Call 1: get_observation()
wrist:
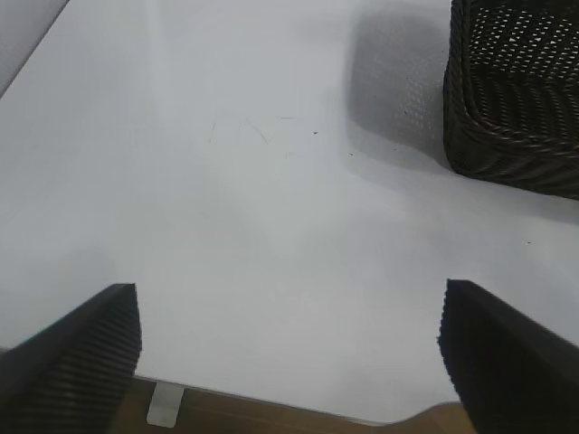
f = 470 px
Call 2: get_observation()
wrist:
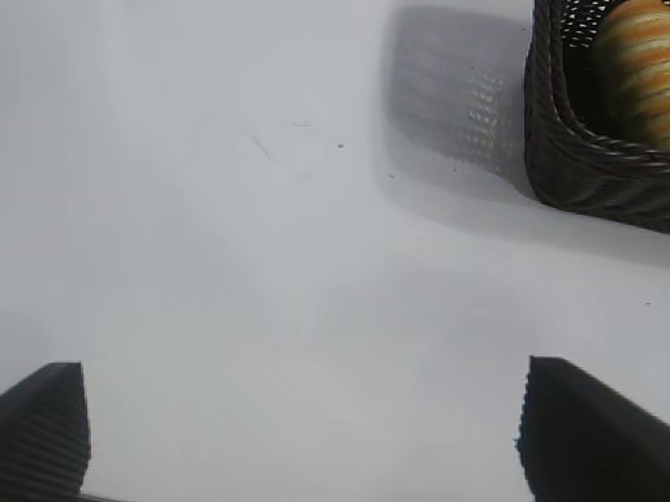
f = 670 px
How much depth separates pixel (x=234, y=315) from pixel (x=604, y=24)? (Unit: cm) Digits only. 11
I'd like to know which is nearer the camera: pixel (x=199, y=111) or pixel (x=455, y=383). pixel (x=455, y=383)
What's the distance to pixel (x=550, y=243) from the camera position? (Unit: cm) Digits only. 44
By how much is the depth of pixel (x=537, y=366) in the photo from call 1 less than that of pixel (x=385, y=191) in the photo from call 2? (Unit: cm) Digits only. 36
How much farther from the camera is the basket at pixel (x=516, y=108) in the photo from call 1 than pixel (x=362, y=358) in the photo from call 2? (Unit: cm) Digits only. 11
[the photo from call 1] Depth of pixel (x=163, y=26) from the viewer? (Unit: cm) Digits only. 51
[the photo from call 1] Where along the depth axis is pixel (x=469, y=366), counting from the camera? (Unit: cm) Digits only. 11
